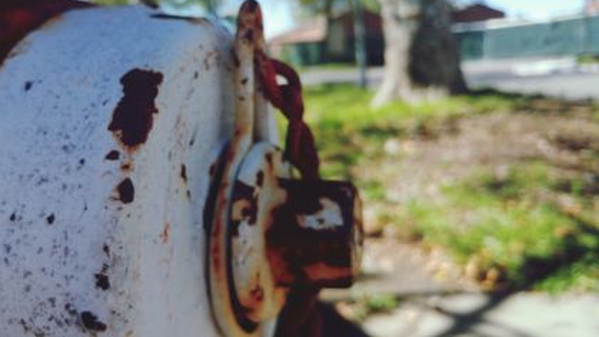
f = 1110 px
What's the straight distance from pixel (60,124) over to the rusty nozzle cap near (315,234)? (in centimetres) The distance is about 10 centimetres.
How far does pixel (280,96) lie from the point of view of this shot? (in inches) Approximately 17 inches.
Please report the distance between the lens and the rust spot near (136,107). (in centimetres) 35 centimetres.
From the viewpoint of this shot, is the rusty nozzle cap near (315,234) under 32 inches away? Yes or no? yes
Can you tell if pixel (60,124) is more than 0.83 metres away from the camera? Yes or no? no
